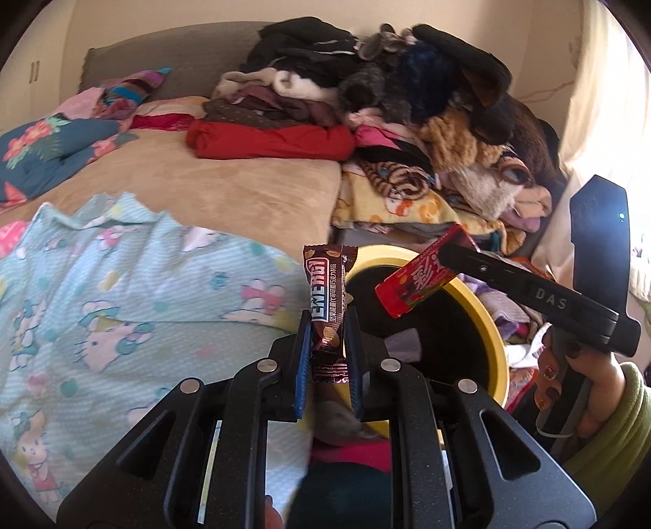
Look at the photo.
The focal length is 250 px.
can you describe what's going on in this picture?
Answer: two black grippers are being used next to a bed, each with a wrapped snack bar, near a round container with a yellow rim. a big messy pile of clothes sits on the bed, along with a light-blue printed cloth and some pillows. a hand in a green sleeve is working the gripper on the right.
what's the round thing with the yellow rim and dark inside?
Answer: it looks like an open bucket or bin.
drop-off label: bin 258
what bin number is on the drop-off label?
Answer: the drop-off label says bin 258.
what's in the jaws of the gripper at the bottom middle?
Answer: a brown wrapped snack bar
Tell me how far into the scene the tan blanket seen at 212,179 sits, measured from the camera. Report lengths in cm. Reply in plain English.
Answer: From where the picture was taken, the tan blanket seen at 212,179 is about 51.2 cm away.
